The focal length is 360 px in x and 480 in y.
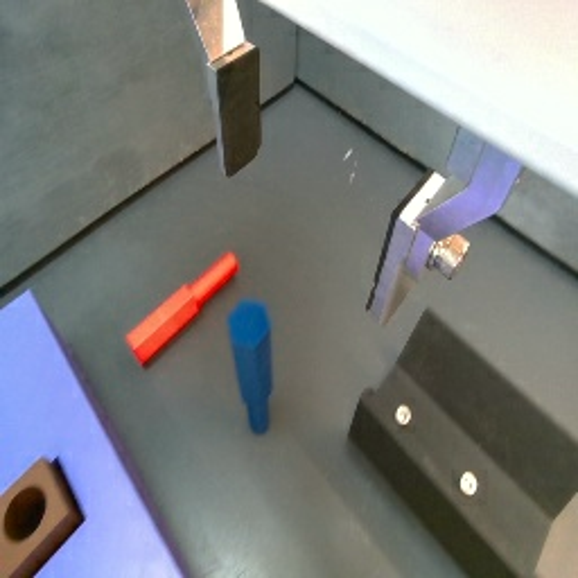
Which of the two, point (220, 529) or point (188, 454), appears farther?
point (188, 454)

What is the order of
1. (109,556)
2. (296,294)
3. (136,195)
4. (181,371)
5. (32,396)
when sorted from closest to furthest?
1. (109,556)
2. (32,396)
3. (181,371)
4. (296,294)
5. (136,195)

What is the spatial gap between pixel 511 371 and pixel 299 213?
8.33 inches

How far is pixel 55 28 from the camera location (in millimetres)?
318

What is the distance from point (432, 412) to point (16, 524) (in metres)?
0.255

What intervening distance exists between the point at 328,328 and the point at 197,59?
26.9cm

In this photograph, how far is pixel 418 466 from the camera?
19.8cm

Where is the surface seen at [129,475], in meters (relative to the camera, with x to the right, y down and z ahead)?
(-0.085, 0.077, 0.195)

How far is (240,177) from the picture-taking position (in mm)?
382

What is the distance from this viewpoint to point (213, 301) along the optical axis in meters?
0.307

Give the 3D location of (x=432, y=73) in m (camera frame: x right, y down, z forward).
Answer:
(0.029, -0.031, 0.067)

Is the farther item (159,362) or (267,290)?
(267,290)

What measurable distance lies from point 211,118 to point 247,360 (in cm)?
28.5

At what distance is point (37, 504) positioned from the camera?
0.185 meters

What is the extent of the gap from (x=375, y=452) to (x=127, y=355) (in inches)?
7.73

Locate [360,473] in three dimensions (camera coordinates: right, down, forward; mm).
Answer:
(53, 93, 241)

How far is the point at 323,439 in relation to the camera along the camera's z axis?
25.2cm

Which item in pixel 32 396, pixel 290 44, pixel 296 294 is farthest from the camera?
pixel 290 44

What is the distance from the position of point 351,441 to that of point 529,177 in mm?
259

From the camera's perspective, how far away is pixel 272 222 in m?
0.351

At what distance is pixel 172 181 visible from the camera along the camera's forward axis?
14.90 inches

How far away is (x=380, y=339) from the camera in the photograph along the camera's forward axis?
0.290 metres
